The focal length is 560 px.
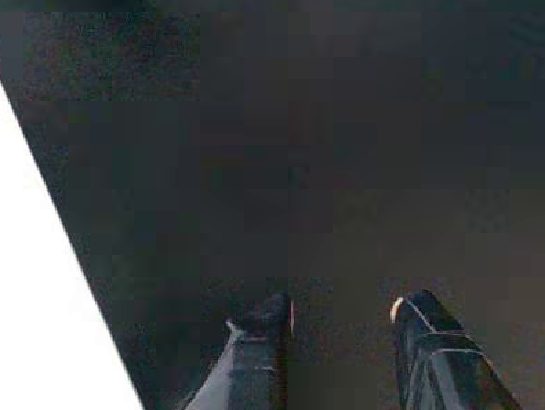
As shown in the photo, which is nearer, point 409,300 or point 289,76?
point 409,300

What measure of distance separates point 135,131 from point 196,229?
0.09 metres

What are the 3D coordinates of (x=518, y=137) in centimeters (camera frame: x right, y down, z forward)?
(16.9, -4.6, 38.5)

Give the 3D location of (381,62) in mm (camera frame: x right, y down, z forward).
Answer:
(69, -89, 359)

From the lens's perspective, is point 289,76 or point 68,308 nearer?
point 289,76

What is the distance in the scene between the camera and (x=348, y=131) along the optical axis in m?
0.38

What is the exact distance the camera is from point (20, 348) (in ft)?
2.16

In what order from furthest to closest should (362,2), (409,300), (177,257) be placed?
(177,257)
(362,2)
(409,300)

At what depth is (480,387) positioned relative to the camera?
70 mm

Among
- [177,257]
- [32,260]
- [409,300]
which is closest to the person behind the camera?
[409,300]

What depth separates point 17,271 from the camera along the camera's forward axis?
0.59 metres

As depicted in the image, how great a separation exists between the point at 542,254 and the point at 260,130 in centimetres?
24.5

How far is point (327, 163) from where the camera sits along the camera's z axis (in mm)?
392

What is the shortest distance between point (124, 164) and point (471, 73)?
23.9 centimetres

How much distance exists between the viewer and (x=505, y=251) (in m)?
0.43

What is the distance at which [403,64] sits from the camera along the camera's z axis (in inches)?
14.15

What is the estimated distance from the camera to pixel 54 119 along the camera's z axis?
0.38 metres

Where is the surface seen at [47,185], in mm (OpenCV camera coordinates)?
(-160, -13, 405)

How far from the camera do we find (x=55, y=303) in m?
0.62

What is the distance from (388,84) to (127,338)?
0.30m

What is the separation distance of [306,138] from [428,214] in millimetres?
110

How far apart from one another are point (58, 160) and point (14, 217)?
0.20 m

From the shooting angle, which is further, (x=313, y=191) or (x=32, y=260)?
(x=32, y=260)
